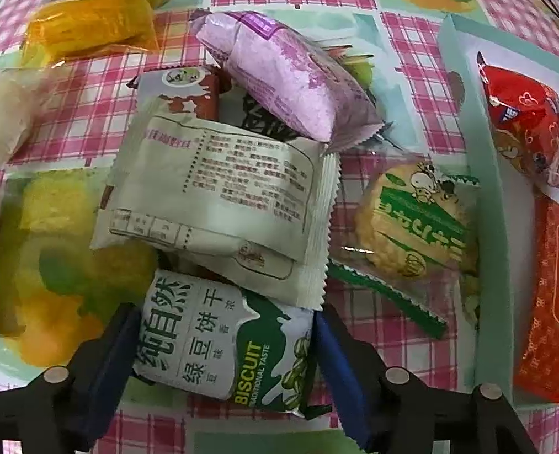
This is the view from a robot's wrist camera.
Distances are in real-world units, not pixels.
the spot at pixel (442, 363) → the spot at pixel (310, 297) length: 7.9 cm
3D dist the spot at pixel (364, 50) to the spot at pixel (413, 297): 15.3 cm
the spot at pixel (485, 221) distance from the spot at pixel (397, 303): 6.5 cm
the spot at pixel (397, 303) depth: 13.0 cm
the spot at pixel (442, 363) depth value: 13.5 cm
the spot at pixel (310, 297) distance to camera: 11.5 cm
